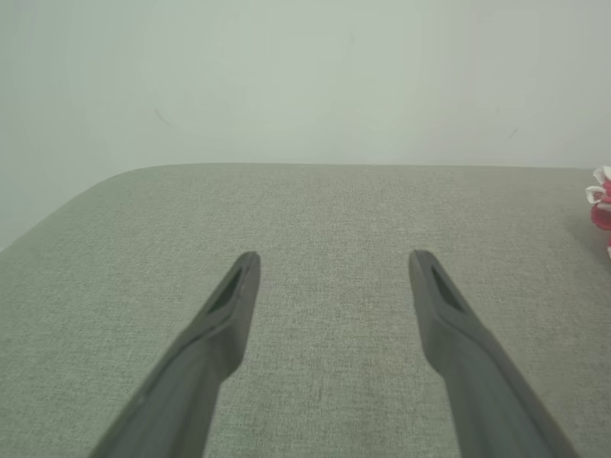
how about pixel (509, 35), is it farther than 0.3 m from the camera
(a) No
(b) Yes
b

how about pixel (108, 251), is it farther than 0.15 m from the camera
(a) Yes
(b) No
a

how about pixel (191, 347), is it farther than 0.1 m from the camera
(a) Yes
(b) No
b

